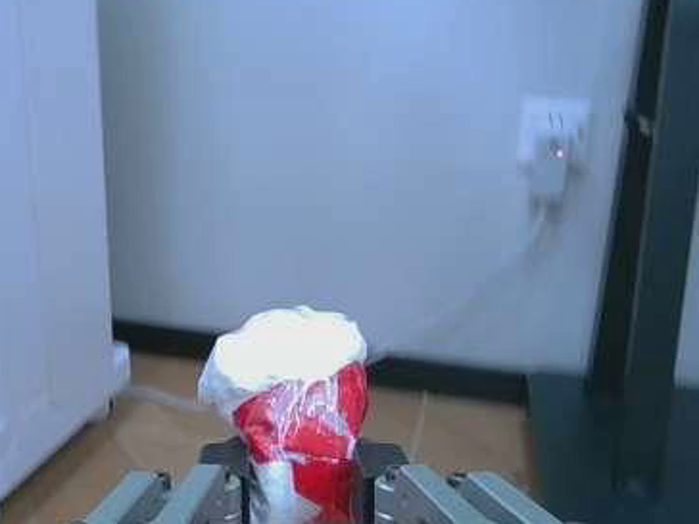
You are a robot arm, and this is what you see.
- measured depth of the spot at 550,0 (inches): 38.4
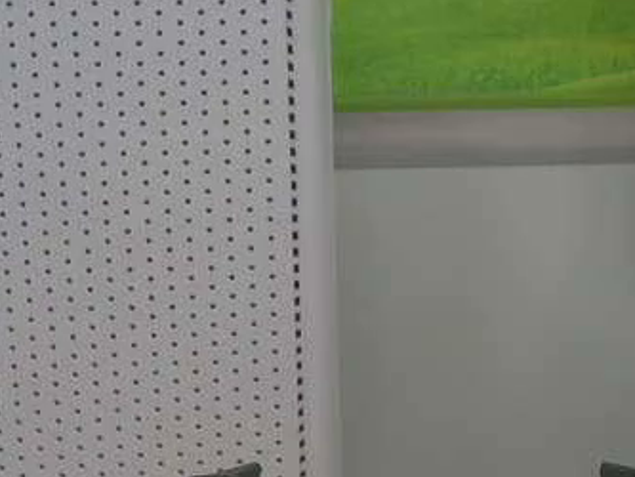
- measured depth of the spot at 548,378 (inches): 44.9
